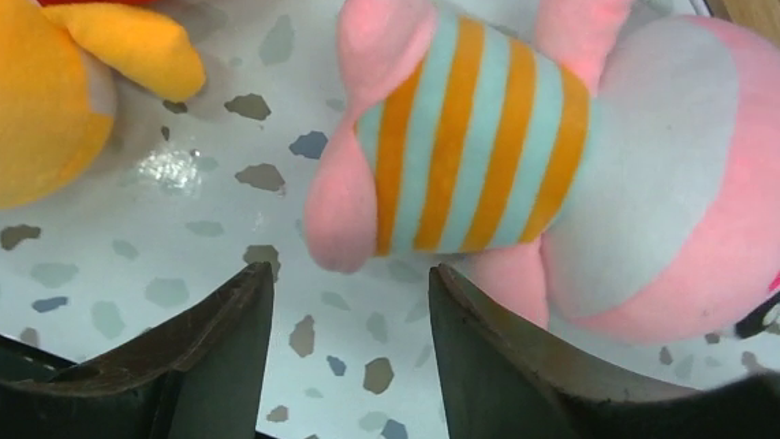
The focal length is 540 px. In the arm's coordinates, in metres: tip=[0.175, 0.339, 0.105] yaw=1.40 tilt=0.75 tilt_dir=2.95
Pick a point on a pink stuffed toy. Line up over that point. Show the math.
Pink stuffed toy: pixel (599, 173)
Spot straight below the gripper: (347, 246)
Gap right in the picture ≈ 0.081 m
Gap up in the picture ≈ 0.026 m
Picture right, in the arm's axes = (cos(yaw), sin(yaw)) = (cos(1.40), sin(1.40)) = (0.170, 0.985)
Picture up, in the arm's axes = (-sin(yaw), cos(yaw)) = (-0.985, 0.170)
Move = gap right × picture right + gap up × picture up = 0.081 × (0.170, 0.985) + 0.026 × (-0.985, 0.170) = (-0.012, 0.084) m
Target = tip + move = (0.175, 0.339) + (-0.012, 0.084) = (0.163, 0.423) m
Distance to move = √((-0.012)² + 0.084²) = 0.085 m
Already lined up (within 0.02 m)? 0.085 ≥ 0.02, so no
